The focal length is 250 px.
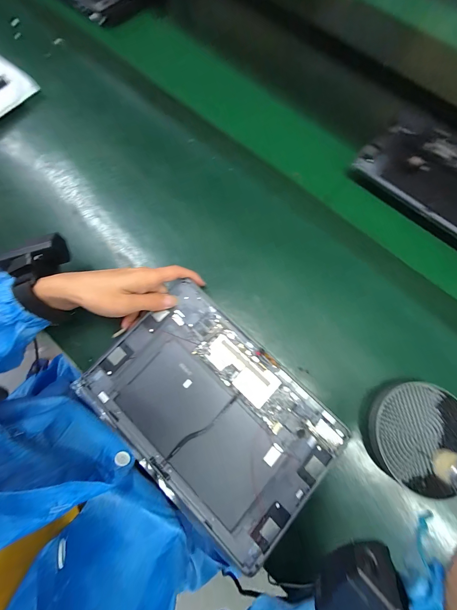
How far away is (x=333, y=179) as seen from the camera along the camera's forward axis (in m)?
0.383

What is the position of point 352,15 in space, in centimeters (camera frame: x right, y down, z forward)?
(32.9, -77.5, 59.9)

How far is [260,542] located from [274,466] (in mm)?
64

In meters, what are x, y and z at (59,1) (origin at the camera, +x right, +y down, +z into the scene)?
(-0.331, -0.595, 0.429)

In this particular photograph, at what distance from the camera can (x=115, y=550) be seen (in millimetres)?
280

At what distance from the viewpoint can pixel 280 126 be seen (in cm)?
50.7

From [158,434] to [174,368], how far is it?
0.069 meters

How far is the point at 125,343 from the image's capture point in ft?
0.965

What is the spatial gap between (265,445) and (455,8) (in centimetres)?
115.7

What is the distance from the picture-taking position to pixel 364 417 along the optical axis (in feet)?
1.050

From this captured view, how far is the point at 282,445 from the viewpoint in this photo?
28.2 cm

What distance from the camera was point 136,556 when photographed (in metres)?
0.279

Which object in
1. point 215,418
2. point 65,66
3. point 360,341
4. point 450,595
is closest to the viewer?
point 450,595

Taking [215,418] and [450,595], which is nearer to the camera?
[450,595]

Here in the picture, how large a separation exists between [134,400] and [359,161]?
0.450 meters

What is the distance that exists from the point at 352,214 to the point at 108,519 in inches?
19.89

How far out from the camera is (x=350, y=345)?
34.6 cm

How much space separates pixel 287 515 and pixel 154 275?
281 millimetres

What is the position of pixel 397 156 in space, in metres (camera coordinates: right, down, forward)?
(0.261, -0.234, 0.370)

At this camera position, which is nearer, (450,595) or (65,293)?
(450,595)

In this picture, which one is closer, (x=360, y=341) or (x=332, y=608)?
(x=332, y=608)

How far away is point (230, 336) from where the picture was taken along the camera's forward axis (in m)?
0.299

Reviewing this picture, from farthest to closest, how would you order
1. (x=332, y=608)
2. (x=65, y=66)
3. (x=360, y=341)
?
(x=65, y=66)
(x=360, y=341)
(x=332, y=608)
